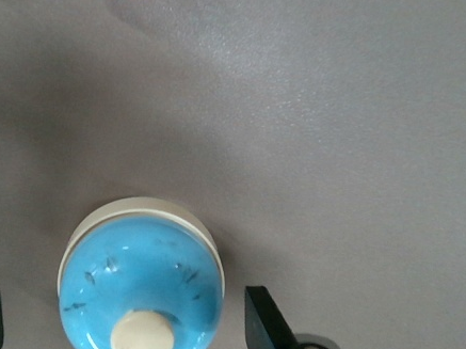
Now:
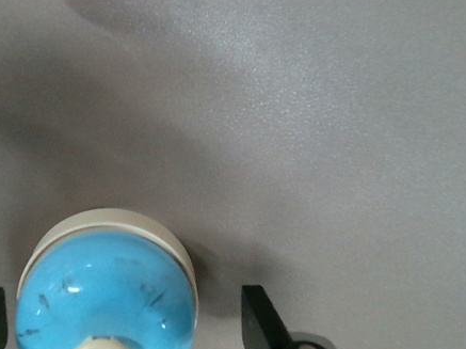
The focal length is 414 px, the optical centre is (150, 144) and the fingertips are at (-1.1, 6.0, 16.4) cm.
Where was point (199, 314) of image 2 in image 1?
[223, 296]
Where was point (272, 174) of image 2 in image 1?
[292, 167]
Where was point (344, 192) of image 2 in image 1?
[358, 185]
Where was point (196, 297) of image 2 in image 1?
[223, 279]
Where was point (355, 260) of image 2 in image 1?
[363, 251]
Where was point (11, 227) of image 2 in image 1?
[50, 213]
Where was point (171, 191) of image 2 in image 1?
[199, 182]
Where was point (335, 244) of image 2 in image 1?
[347, 234]
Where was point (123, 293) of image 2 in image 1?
[162, 271]
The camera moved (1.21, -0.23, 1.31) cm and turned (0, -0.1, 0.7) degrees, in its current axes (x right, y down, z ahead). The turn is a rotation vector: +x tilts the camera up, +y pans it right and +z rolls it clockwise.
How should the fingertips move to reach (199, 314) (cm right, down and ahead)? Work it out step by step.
Same point in image 1: (223, 296)
Lens distortion: small
Without the rotation = (223, 296) rotated by (0, 0.1, -0.7) degrees = (226, 295)
Disparity in x = 226 − 199 = 27 px
Pixels from centre = 226 − 150 = 76 px
Depth = (focal length × move right − pixels from centre × move ahead) ÷ disparity = (414 × 1.21 − 76 × 1.31) ÷ 27 = (500.94 − 99.56) ÷ 27 = 401.38 ÷ 27 = 14.9 cm
Right of the camera = (x − centre x) × depth ÷ focal length = (199 − 150) × 14.9 ÷ 414 = 1.8 cm
Down from the camera = (y − centre y) × depth ÷ focal length = (314 − 144) × 14.9 ÷ 414 = 6.1 cm
Offset = (right, down, depth) − fingertips = (1.8, 6.1, 14.9) − (-1.1, 6.0, 16.4) = (2.9, 0.1, -1.5) cm
Would the fingertips close on that exact spot? maybe
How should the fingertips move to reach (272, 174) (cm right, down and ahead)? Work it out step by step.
Same point in image 1: (292, 167)
Lens distortion: small
Without the rotation = (292, 167) rotated by (0, 0.1, -0.7) degrees = (293, 165)
Disparity in x = 293 − 272 = 21 px
Pixels from centre = 293 − 150 = 143 px
Depth = (focal length × move right − pixels from centre × move ahead) ÷ disparity = (414 × 1.21 − 143 × 1.31) ÷ 21 = (500.94 − 187.33) ÷ 21 = 313.61 ÷ 21 = 14.9 cm
Right of the camera = (x − centre x) × depth ÷ focal length = (272 − 150) × 14.9 ÷ 414 = 4.4 cm
Down from the camera = (y − centre y) × depth ÷ focal length = (174 − 144) × 14.9 ÷ 414 = 1.1 cm
Offset = (right, down, depth) − fingertips = (4.4, 1.1, 14.9) − (-1.1, 6.0, 16.4) = (5.5, -4.9, -1.5) cm
Would the fingertips close on that exact spot? no
